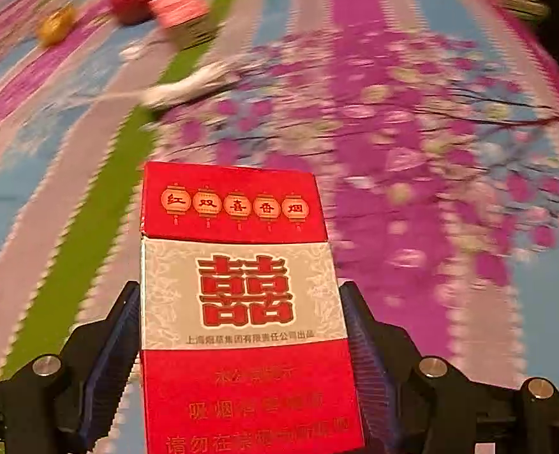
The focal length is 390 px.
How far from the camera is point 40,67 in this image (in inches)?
17.53

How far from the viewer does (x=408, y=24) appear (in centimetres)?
39.8

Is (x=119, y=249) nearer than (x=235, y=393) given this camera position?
No

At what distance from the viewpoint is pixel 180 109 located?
1.085ft

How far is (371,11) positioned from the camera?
0.432 metres

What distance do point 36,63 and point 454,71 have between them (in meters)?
0.548

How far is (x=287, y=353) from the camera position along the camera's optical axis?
0.320ft

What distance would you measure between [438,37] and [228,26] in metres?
0.260

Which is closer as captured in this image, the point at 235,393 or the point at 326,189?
the point at 235,393

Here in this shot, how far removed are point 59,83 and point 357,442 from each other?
48.2 cm

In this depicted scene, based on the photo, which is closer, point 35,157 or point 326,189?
point 326,189

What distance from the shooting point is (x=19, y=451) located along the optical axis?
1.84 inches

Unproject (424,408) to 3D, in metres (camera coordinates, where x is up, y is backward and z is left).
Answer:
(-0.037, -0.069, -0.030)

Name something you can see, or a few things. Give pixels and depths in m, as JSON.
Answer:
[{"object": "red-white cigarette pack", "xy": [242, 316], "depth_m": 0.099}]

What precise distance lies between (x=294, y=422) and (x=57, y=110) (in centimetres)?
40.3

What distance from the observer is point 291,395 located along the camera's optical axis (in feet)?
0.304

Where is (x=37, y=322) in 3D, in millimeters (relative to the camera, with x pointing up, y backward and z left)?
(-65, -213, 153)

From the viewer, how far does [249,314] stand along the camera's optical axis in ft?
0.327
